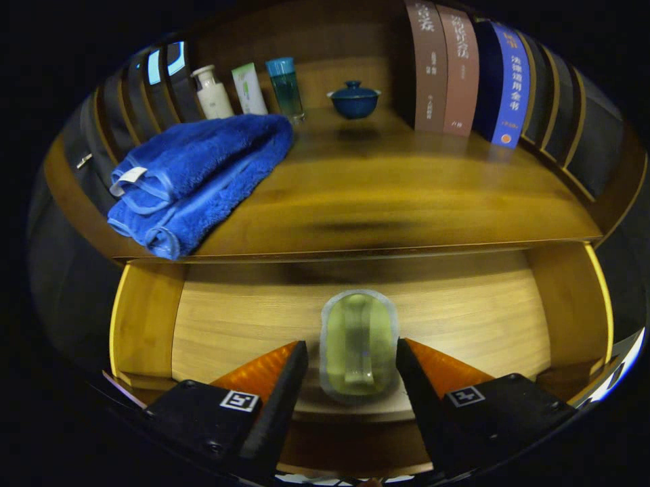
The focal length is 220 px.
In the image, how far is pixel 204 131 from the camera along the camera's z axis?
17.1cm

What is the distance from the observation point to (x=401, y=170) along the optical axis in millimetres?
169

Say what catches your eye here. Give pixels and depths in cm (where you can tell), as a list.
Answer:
- folded blue towel (196, 180): 13.8 cm
- wooden drawer (149, 324)
- dark blue lidded bowl (353, 100): 22.7 cm
- countertop (399, 195): 14.8 cm

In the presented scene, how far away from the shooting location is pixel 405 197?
146 millimetres

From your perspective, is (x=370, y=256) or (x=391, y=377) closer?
(x=370, y=256)

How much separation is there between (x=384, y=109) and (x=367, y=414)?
1.528 feet

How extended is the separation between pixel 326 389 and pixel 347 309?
0.310ft

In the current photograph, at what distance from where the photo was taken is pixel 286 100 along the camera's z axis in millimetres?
249

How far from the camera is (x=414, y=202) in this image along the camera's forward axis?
141 millimetres

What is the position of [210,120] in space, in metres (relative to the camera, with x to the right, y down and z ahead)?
(-0.141, -0.167, 0.198)

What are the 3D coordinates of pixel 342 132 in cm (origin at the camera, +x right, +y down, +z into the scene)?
(1.8, -15.7, 23.9)

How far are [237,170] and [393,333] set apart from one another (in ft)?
0.712

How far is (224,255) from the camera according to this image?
14.0 cm

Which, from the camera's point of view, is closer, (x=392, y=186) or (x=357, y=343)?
(x=392, y=186)

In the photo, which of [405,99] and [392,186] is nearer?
[392,186]

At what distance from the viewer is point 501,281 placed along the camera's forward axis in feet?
0.622

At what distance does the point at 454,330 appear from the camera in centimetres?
17.5

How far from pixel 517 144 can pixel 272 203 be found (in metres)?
0.330
